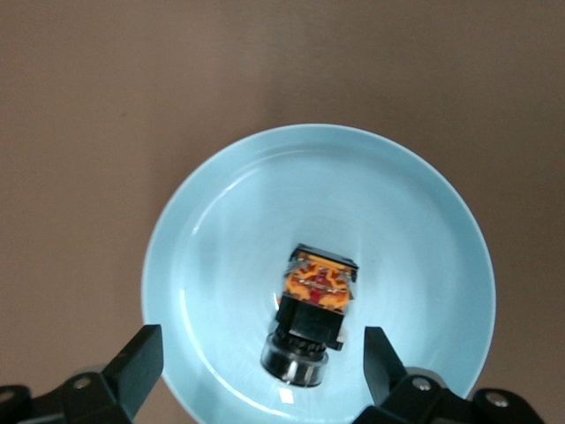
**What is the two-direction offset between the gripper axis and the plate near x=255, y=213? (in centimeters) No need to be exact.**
left by 1 cm, up by 6 cm

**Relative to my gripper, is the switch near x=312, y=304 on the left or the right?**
right

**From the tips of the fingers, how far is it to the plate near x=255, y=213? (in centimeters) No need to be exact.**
approximately 7 cm

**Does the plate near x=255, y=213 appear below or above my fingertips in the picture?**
above

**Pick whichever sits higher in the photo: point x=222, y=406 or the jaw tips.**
the jaw tips

